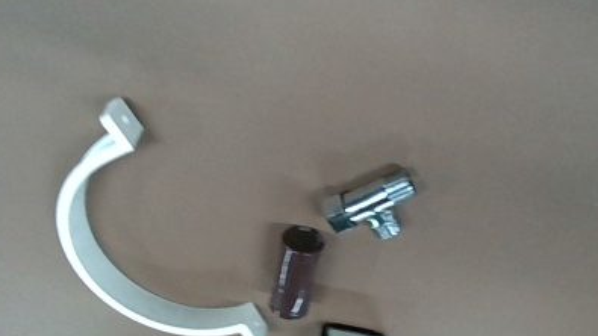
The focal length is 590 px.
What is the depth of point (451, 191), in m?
0.39
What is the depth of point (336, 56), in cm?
34.4
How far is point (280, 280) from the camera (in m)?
0.40
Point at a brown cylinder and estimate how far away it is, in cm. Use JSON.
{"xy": [303, 242], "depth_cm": 38.9}
